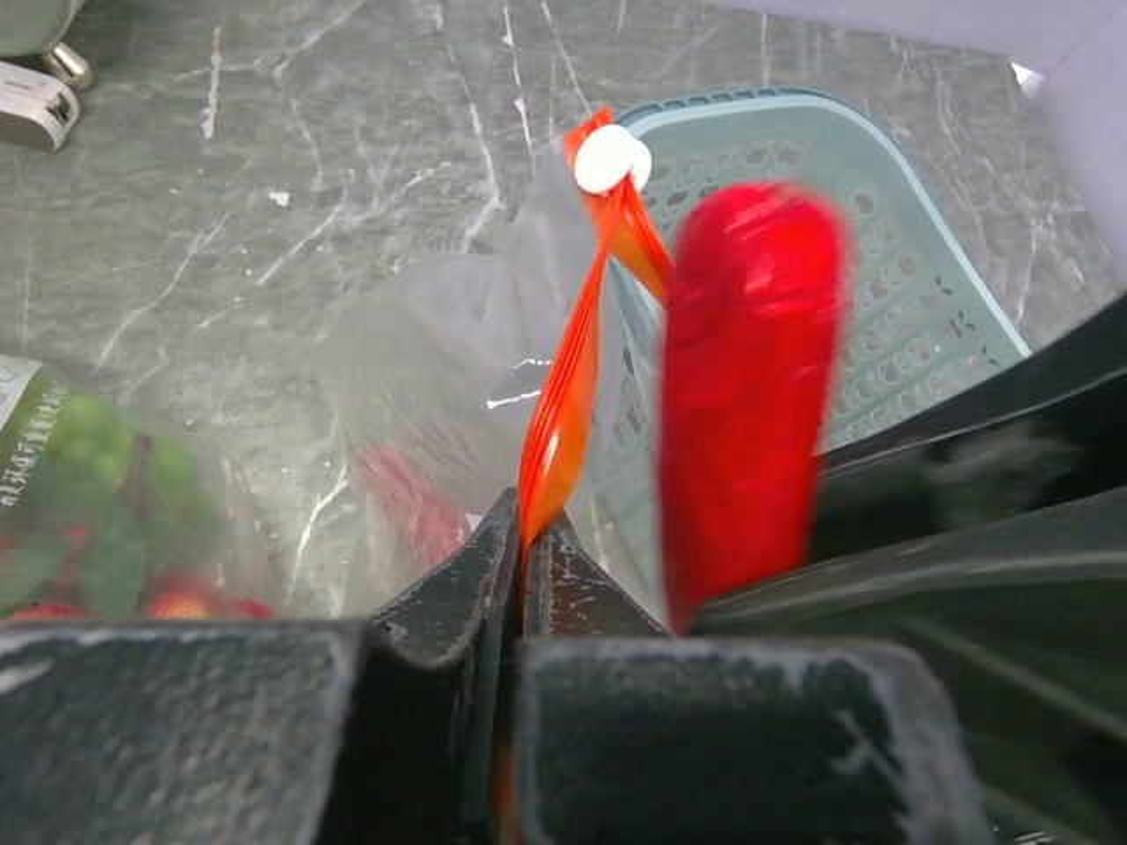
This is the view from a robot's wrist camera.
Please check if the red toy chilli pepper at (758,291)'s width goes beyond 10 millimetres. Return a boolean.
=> true
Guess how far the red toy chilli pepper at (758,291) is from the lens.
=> 9.0 centimetres
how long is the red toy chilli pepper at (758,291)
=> 6.1 centimetres
